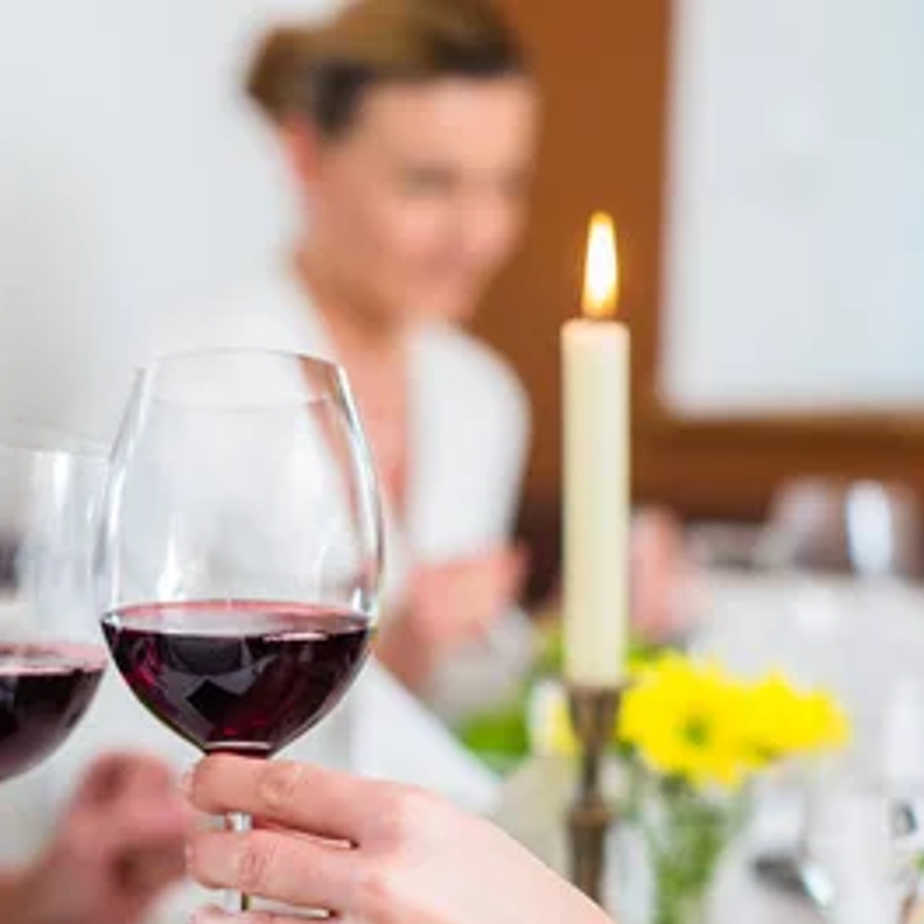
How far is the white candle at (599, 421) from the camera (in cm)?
128.6
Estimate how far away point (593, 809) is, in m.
1.389
